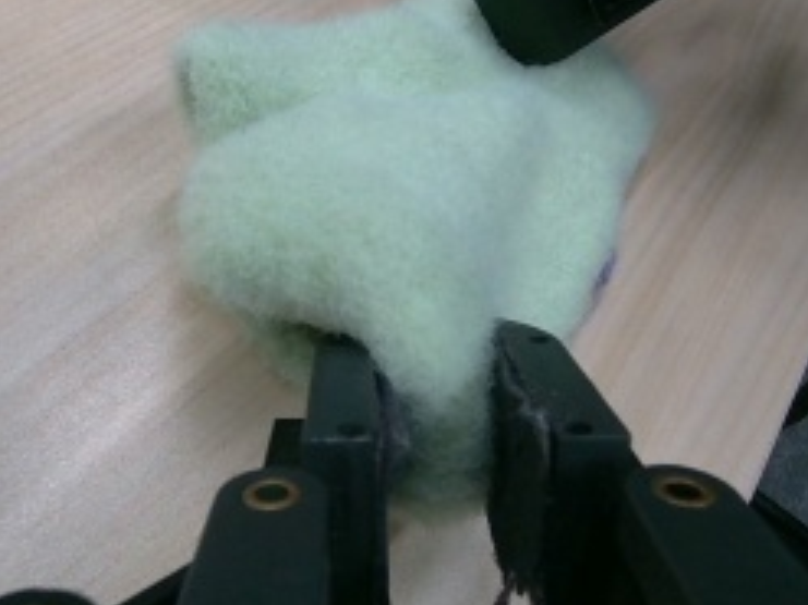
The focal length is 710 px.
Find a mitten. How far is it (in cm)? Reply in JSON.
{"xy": [404, 184], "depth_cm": 9.4}
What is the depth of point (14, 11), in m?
0.139
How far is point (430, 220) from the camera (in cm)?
9.1
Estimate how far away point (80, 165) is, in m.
0.126
